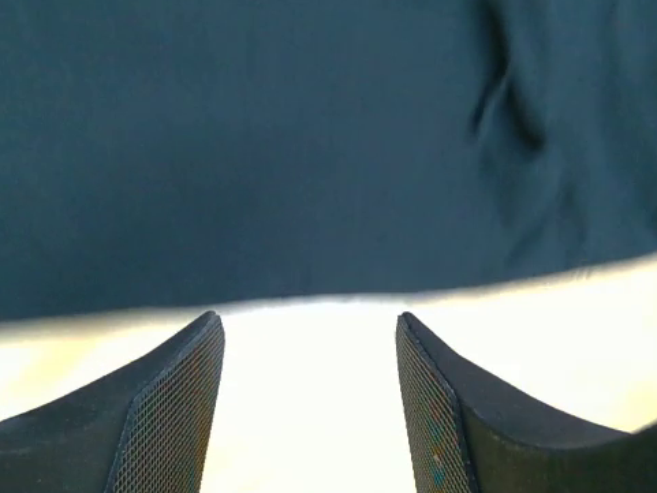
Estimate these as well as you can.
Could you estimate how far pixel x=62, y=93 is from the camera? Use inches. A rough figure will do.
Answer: approximately 8 inches
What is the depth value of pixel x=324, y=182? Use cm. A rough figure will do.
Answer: approximately 26 centimeters
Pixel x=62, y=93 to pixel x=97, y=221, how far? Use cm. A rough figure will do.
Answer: approximately 5 centimeters
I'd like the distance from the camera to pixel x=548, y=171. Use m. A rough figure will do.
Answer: approximately 0.33 meters
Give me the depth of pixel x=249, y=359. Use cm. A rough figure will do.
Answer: approximately 25 centimeters
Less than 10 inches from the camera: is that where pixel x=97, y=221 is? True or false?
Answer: true
